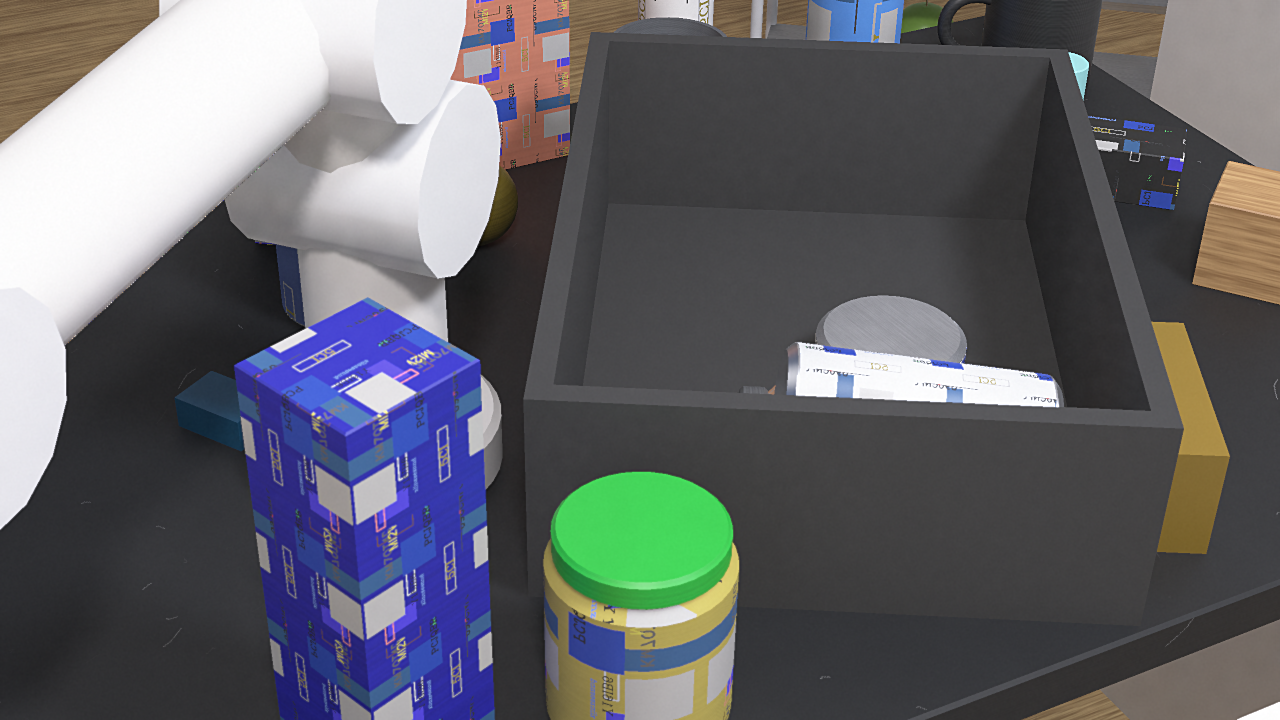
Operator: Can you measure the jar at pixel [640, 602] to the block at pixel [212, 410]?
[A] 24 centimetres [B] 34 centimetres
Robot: [B] 34 centimetres
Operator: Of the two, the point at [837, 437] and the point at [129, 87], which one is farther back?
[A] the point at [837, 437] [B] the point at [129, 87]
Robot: [A] the point at [837, 437]
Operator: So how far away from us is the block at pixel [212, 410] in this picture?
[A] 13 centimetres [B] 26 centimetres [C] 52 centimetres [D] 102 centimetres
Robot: [D] 102 centimetres
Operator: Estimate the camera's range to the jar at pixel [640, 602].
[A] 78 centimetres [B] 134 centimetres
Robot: [A] 78 centimetres
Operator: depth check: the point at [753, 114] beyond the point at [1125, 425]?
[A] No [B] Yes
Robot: [B] Yes
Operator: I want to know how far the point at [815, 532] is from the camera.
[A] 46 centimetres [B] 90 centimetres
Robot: [B] 90 centimetres
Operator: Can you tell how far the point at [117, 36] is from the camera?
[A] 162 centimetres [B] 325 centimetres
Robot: [B] 325 centimetres
